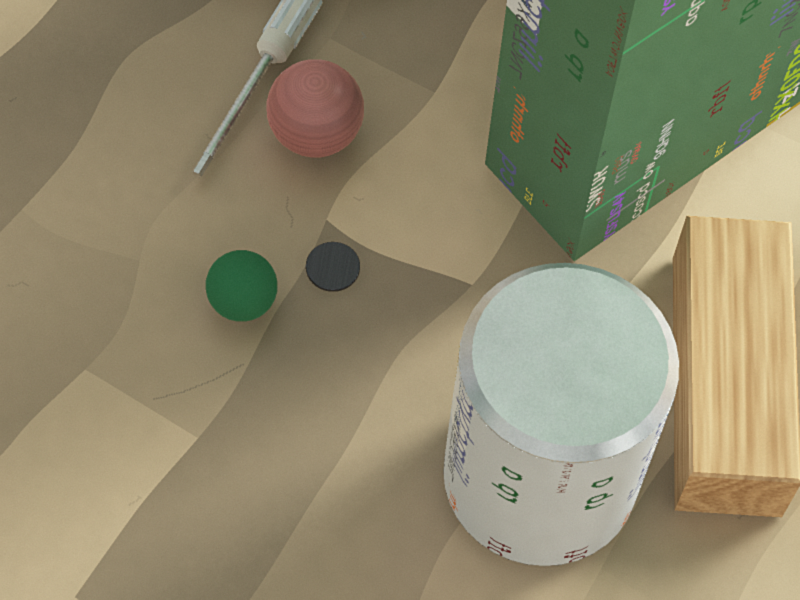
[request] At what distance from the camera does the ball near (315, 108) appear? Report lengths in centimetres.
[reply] 79.6 centimeters
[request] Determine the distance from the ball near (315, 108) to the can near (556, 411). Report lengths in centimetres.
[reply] 19.7 centimeters
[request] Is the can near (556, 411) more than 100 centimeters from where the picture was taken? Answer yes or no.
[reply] No
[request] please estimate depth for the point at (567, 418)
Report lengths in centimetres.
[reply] 65.9 centimeters
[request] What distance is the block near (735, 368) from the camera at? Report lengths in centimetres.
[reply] 75.0 centimeters
